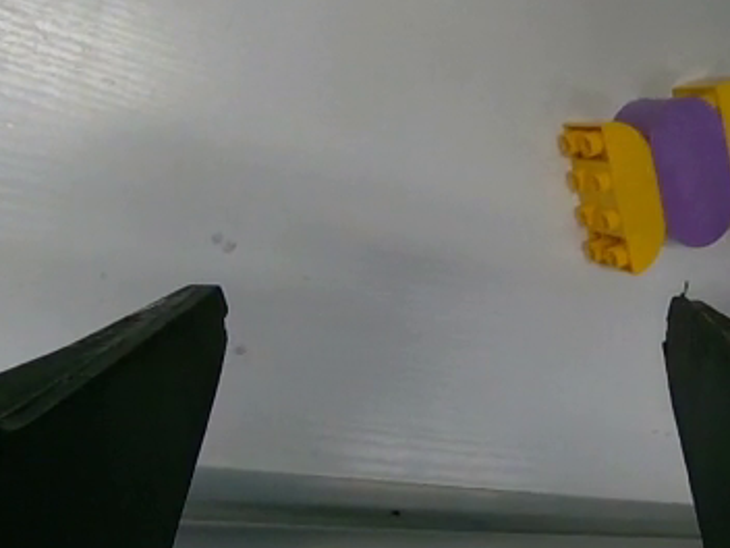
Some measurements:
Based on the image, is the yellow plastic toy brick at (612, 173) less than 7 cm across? Yes.
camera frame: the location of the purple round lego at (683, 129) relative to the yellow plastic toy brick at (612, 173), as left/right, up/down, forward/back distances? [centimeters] right 3.0, up 1.8 and forward 0.9
